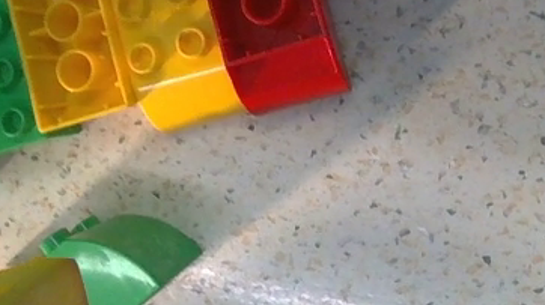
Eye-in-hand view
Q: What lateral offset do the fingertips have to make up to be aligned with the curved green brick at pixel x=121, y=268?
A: left: 5.9 cm
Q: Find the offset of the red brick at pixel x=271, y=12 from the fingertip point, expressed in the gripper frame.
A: left: 1.8 cm, up: 1.1 cm, forward: 9.3 cm
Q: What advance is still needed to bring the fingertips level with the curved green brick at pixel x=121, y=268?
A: 5.5 cm
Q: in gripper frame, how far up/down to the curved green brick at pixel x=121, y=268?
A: down: 5.1 cm
